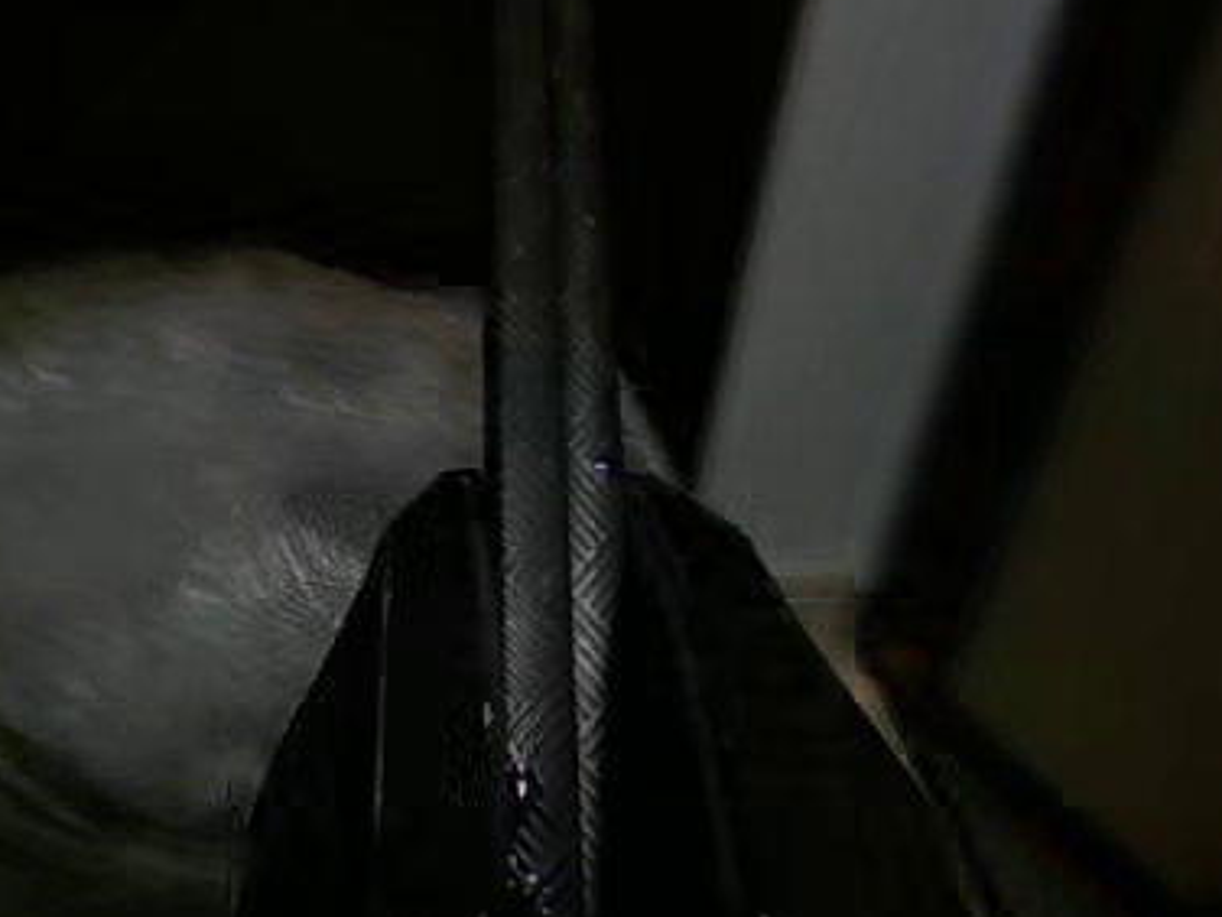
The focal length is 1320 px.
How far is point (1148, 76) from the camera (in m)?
0.853
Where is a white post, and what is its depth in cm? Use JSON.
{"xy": [908, 47], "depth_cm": 87.4}
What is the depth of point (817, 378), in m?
1.005
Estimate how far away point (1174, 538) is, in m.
0.867
